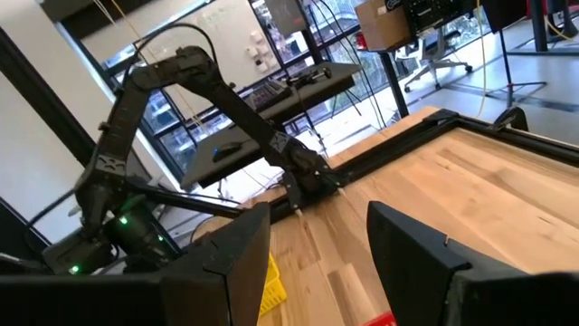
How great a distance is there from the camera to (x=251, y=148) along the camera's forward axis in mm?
1069

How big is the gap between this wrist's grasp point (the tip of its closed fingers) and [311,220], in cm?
52.7

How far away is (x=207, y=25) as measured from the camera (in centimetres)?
294.8

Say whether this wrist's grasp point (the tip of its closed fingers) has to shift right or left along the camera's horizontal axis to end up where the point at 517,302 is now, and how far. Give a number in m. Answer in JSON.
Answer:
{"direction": "right", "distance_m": 0.023}

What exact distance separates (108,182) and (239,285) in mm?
457

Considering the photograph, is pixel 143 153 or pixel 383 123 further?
pixel 143 153

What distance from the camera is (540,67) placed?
2501 millimetres

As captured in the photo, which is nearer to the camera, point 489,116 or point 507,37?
point 489,116

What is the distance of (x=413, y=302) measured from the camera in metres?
0.073

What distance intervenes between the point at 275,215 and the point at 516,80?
281.8 cm

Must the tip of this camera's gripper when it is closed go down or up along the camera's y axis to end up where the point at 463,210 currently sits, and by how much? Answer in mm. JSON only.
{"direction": "down", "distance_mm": 57}

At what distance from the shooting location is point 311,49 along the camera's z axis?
1438mm

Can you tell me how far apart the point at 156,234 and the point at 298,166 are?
31.5 centimetres

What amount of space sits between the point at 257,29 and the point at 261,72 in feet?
1.419

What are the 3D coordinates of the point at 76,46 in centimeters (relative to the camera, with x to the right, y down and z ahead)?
(-230.3, -122.2, 304.5)

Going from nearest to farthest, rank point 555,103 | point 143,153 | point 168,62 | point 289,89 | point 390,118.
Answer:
1. point 168,62
2. point 289,89
3. point 555,103
4. point 390,118
5. point 143,153

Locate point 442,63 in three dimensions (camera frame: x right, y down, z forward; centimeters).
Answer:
(161.4, -107.8, 317.0)

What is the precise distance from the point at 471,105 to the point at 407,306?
9.285 feet

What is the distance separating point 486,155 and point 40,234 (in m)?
2.800

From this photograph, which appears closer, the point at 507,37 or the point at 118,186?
the point at 118,186

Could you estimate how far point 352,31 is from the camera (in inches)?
132.61

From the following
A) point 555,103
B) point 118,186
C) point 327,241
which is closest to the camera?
point 118,186

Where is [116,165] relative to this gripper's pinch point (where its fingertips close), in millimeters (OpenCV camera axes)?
(-285, -15, 336)

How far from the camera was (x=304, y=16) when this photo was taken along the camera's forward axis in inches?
38.36

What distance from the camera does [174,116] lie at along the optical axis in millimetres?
3415

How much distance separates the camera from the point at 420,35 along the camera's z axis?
6.845 ft

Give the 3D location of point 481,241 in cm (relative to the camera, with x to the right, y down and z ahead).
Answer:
(25.7, 10.8, 39.9)
